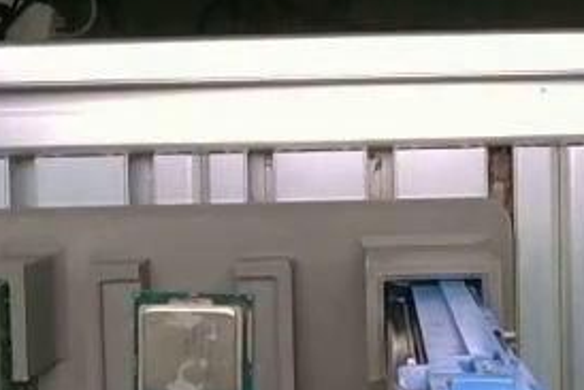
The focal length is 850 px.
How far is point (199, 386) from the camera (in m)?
0.258
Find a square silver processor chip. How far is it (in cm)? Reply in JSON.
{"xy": [190, 337], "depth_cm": 25.7}
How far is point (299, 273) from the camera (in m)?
0.268
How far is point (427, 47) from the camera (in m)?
0.276
